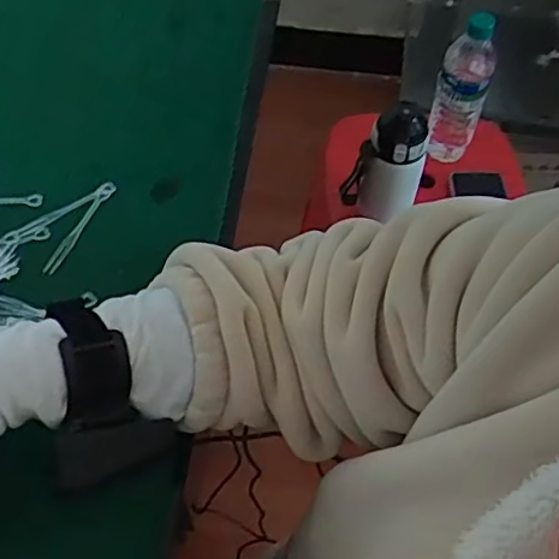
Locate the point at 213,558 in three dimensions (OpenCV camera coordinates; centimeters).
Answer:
(-4.7, 19.7, 49.5)

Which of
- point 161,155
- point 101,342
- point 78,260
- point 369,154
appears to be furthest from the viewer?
point 78,260

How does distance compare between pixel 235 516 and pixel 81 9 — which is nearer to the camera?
pixel 235 516

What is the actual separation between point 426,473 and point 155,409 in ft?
0.54

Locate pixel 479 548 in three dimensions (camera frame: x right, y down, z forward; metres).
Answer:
(0.054, 0.073, 0.189)

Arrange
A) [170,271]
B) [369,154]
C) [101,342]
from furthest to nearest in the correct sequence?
[369,154] → [170,271] → [101,342]

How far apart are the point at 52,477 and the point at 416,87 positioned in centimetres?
114.5

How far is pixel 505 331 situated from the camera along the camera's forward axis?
0.949 ft

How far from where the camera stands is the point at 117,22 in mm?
768

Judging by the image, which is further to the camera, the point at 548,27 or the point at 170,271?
the point at 548,27

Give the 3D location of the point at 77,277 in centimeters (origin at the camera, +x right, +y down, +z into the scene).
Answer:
(-33.1, -0.4, 114.1)

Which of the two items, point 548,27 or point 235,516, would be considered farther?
point 548,27

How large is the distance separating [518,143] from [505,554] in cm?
123.0

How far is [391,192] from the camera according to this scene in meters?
0.86

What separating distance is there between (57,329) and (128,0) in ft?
1.57

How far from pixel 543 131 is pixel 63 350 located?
3.135ft

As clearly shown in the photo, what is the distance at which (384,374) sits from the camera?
37.4 cm

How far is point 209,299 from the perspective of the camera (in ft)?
1.34

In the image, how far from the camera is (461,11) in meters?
1.25

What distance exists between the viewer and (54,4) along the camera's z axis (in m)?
0.76

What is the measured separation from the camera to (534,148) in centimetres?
132.9

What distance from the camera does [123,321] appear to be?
403 millimetres

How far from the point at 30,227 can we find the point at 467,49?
1.950 feet
